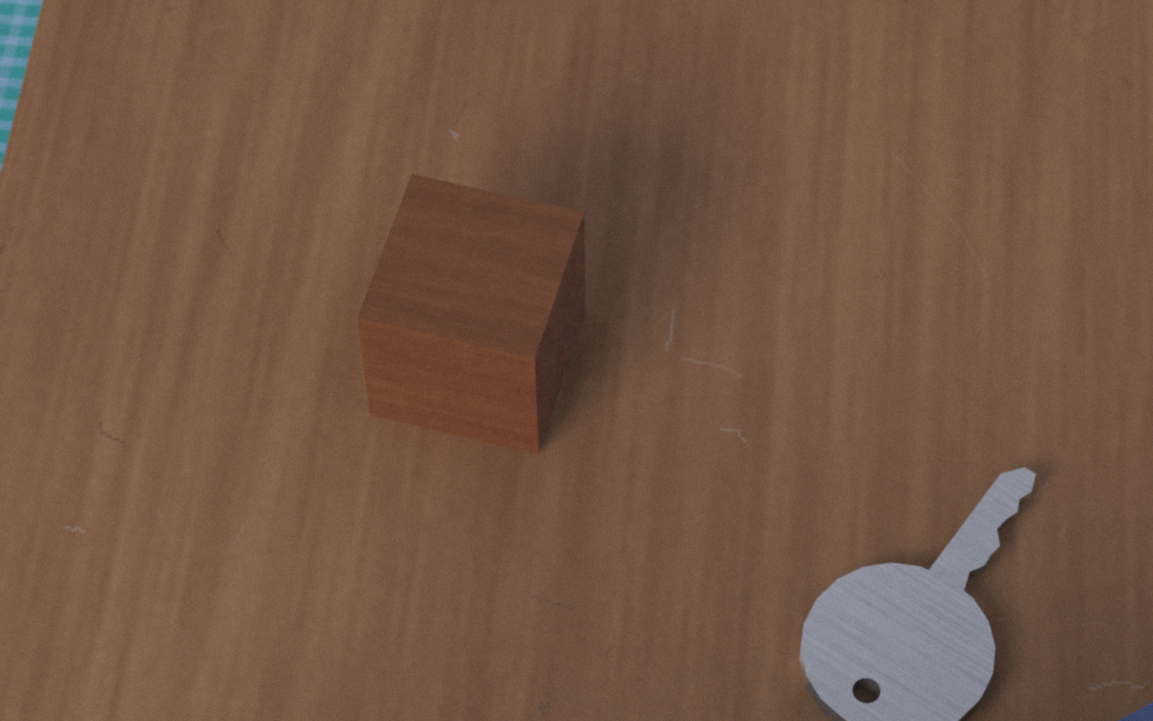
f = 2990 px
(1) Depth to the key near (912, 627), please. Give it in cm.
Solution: 42.9cm
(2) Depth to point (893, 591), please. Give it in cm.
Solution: 43.2cm
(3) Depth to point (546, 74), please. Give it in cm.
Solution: 48.8cm
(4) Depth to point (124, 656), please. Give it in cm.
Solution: 43.1cm
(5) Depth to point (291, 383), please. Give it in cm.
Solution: 45.6cm
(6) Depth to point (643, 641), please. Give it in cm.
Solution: 43.2cm
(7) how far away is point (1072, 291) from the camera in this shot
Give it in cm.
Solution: 46.4cm
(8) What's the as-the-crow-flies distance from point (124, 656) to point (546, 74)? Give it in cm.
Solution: 12.2cm
